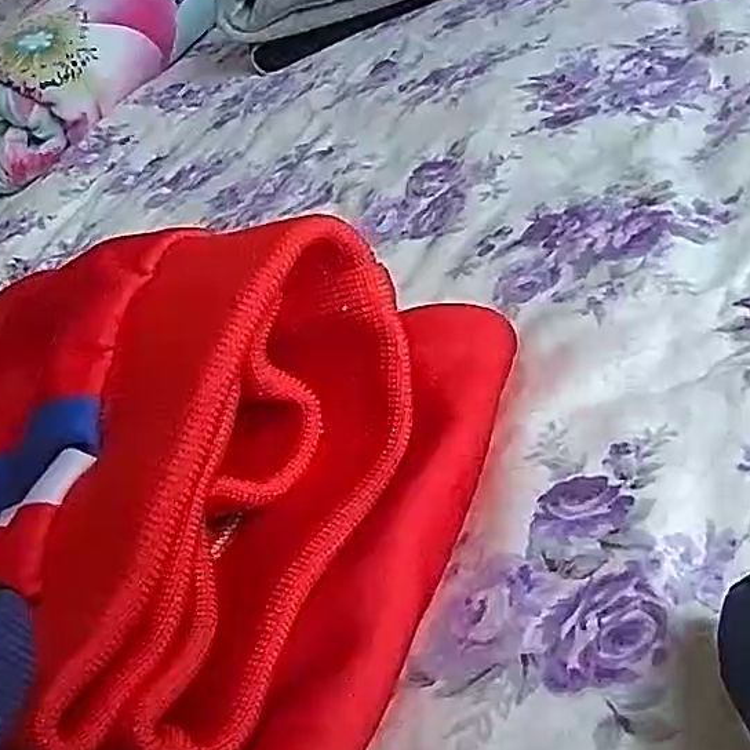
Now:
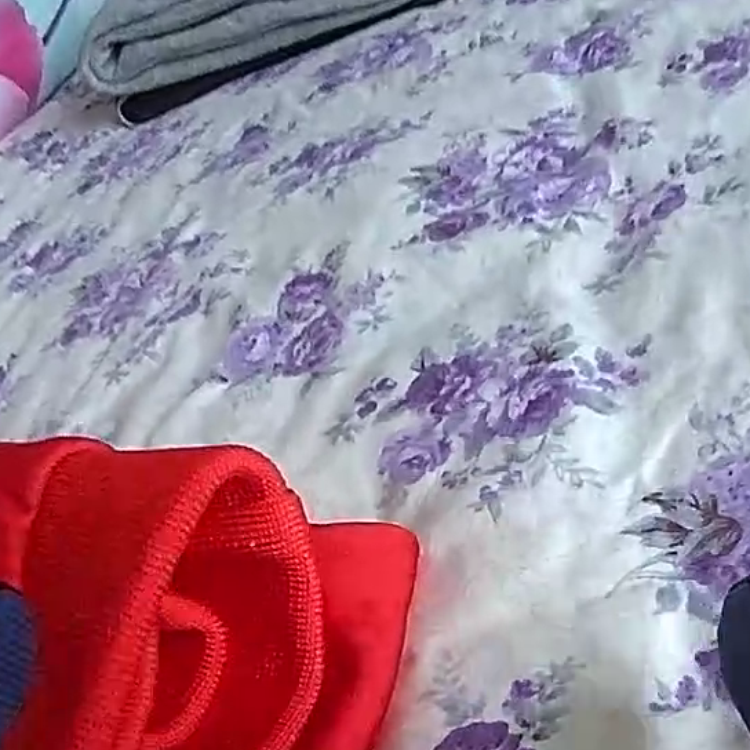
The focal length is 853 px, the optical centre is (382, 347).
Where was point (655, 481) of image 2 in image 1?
[745, 291]
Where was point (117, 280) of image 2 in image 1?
[253, 189]
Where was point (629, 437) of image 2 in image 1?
[721, 259]
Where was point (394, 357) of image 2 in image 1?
[512, 213]
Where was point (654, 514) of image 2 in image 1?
[743, 315]
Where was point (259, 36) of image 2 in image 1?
out of view
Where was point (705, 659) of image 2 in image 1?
out of view
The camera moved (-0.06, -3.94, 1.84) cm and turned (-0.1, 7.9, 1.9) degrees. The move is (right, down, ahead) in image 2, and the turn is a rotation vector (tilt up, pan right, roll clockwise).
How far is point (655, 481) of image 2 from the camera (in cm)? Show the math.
Same point in image 1: (745, 291)
Lens distortion: too large to triangulate
Estimated depth ≈ 15.5 cm
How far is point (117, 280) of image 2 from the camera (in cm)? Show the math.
Same point in image 1: (253, 189)
Lens distortion: too large to triangulate
Estimated depth ≈ 33.7 cm
